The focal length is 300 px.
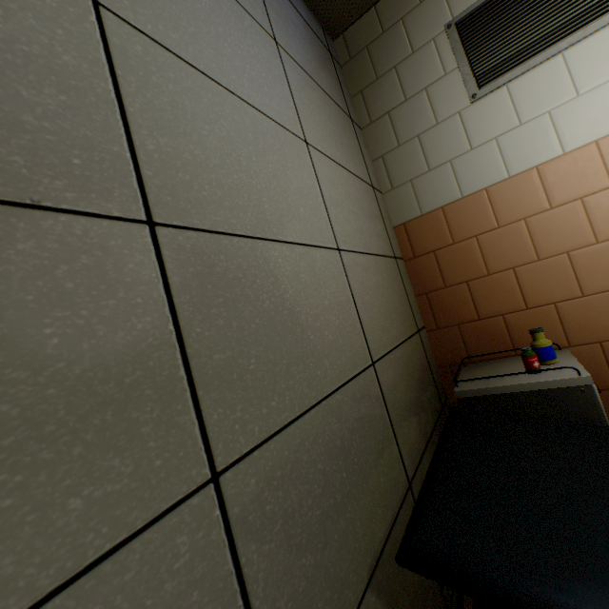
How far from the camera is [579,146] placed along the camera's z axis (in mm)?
1576

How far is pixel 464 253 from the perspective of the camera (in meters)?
1.90

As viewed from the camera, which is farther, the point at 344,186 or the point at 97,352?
the point at 344,186

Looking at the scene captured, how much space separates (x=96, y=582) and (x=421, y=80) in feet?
8.45

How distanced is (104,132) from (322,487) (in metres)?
0.91

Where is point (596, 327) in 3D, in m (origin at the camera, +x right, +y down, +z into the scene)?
(1.54, 0.12, 1.60)

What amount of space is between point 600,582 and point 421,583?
734 millimetres

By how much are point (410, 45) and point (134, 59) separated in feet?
6.63

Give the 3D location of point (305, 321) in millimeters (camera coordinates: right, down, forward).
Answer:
(4, 50, 923)

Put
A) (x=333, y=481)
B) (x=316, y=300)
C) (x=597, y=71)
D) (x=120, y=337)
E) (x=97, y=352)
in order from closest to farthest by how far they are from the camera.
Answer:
(x=97, y=352) → (x=120, y=337) → (x=333, y=481) → (x=316, y=300) → (x=597, y=71)

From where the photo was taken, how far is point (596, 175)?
155cm

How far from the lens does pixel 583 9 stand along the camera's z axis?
1516mm

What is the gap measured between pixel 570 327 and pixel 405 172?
1.33 m

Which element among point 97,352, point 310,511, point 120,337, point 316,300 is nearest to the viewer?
point 97,352

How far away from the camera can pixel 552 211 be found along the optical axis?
1658mm

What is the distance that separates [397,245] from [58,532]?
2.07 metres

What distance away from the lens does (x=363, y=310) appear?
51.0 inches

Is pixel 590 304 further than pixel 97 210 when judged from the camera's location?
Yes

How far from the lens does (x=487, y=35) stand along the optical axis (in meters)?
1.73

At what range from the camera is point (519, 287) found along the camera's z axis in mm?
1768

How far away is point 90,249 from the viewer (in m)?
0.49

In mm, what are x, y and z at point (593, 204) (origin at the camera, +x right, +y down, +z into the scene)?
(1487, -517, 1568)
